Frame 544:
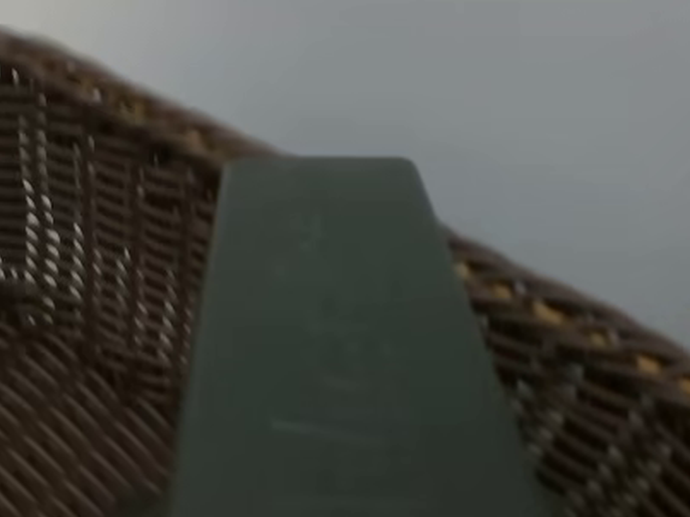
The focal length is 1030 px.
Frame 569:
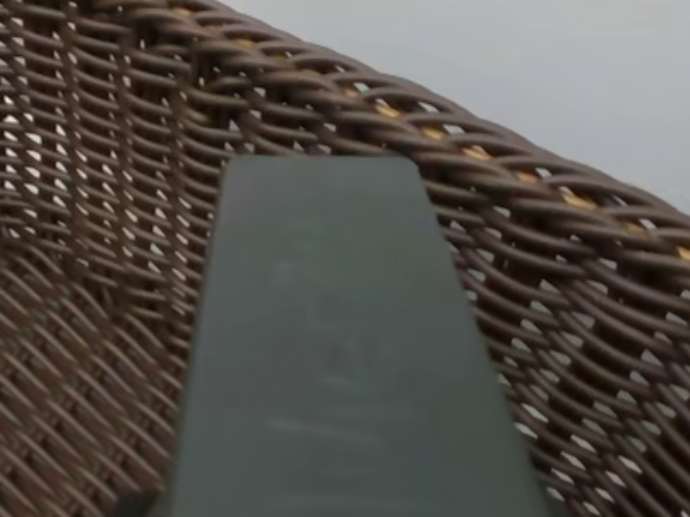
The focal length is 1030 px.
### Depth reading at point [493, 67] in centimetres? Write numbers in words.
Thirty-six centimetres

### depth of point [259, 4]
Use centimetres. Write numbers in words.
Thirty-eight centimetres

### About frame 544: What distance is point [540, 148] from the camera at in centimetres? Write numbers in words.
Thirty-two centimetres

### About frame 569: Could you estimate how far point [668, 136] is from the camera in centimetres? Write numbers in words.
Thirty-four centimetres

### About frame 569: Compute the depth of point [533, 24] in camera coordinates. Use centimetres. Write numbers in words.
Thirty-four centimetres

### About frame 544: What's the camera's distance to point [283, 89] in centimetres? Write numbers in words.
Thirty-seven centimetres

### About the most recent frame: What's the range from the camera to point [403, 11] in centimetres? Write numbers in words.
Thirty-six centimetres

